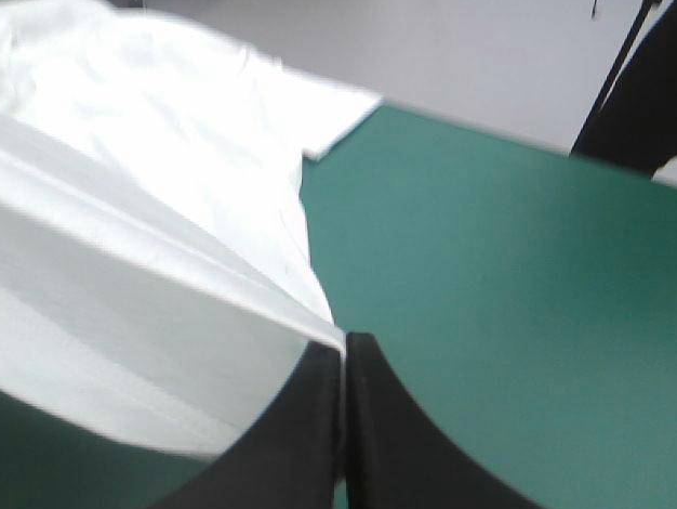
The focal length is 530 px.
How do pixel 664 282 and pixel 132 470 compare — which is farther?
pixel 664 282

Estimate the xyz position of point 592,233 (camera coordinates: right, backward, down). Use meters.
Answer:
(0.179, -0.380, -0.015)

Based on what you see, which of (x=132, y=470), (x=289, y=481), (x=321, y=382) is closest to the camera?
(x=289, y=481)

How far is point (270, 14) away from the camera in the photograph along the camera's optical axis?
1409mm

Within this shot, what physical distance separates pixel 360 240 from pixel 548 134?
1114mm

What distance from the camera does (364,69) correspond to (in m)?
1.355

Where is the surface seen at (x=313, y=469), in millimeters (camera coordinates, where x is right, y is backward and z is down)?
(-3, -70, 27)

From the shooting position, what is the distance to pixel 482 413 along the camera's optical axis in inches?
12.73

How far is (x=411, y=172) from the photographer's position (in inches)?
15.30

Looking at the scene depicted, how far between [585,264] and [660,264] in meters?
0.052

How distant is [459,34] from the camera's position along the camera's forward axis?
142.5cm

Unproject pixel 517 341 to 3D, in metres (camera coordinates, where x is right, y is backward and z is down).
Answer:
(0.114, -0.344, 0.055)

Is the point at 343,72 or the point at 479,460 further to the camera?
the point at 343,72

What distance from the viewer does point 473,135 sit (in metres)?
0.406

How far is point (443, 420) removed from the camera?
12.58 inches

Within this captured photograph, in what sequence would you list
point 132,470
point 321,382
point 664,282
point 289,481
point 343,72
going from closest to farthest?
point 289,481 < point 321,382 < point 132,470 < point 664,282 < point 343,72

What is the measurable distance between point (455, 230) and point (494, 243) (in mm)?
28

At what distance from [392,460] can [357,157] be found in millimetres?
333

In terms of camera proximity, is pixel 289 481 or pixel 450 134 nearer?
pixel 289 481

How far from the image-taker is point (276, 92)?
40.7 centimetres

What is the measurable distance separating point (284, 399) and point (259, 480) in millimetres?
23

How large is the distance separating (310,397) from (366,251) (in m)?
0.274

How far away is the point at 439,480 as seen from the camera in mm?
68
